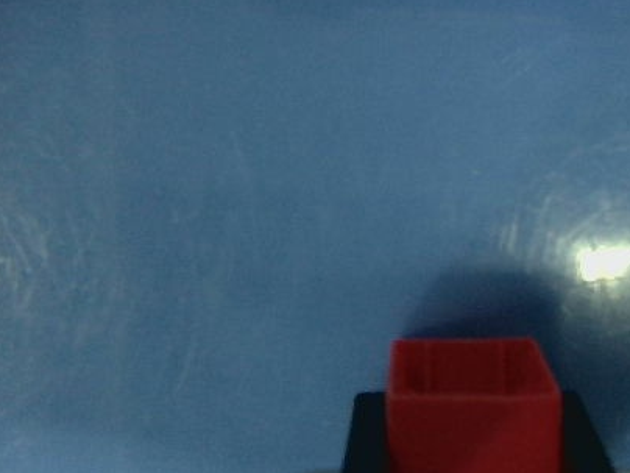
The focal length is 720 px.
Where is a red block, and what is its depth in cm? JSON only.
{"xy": [471, 403], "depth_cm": 13.2}
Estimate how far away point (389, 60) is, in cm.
15.7
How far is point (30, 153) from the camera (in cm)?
15.2
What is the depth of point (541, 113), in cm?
16.0
